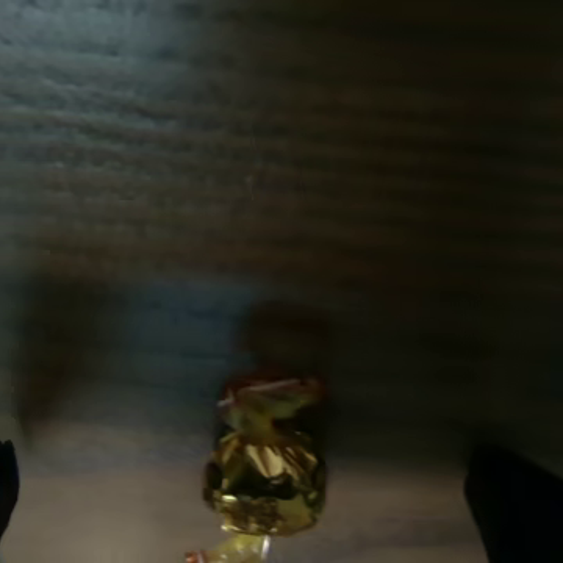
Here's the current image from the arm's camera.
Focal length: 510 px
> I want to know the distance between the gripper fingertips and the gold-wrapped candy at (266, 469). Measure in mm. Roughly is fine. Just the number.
13
